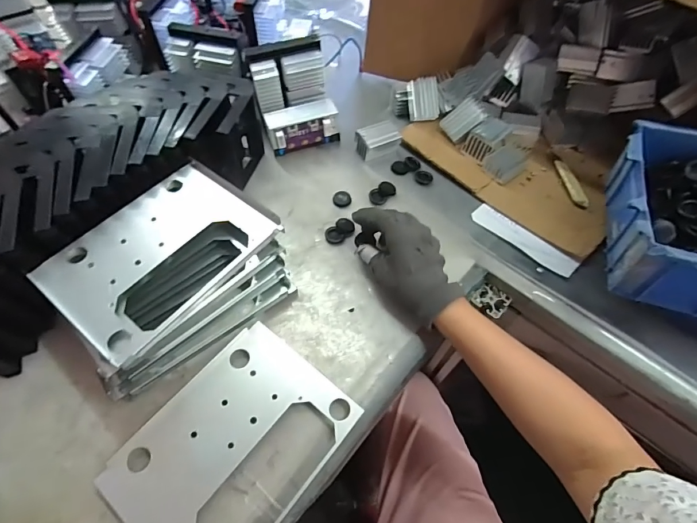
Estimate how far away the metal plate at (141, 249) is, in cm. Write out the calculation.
Opposite edges: (70, 323), (239, 189)
Real size ~ 22.0 cm
Size in pixels = sqrt((239 - 70)**2 + (323 - 189)**2) = 216 px
Focal length ~ 390 px
Distance = focal length * real size / size in pixels = 390 * 22.0 / 216 = 39.7 cm
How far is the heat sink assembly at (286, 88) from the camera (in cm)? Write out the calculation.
Opposite edges: (278, 41), (304, 148)
Real size ~ 15.8 cm
Size in pixels = sqrt((304 - 278)**2 + (148 - 41)**2) = 110 px
Distance = focal length * real size / size in pixels = 390 * 15.8 / 110 = 56.0 cm
